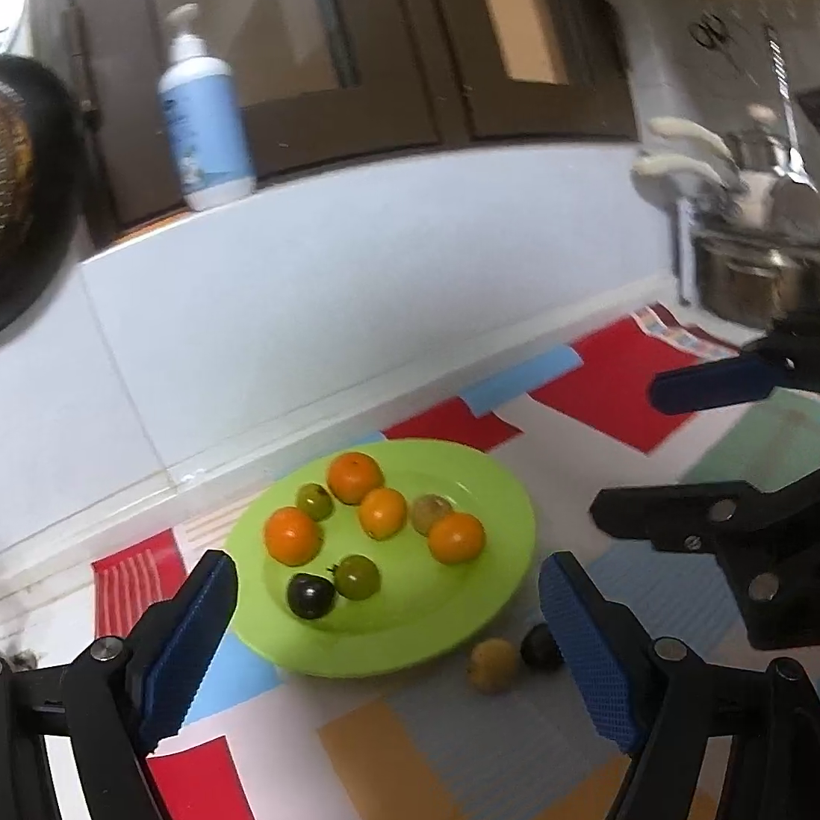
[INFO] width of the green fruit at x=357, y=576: 3 cm
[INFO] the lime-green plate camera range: 25 cm
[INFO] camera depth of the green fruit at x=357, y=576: 26 cm
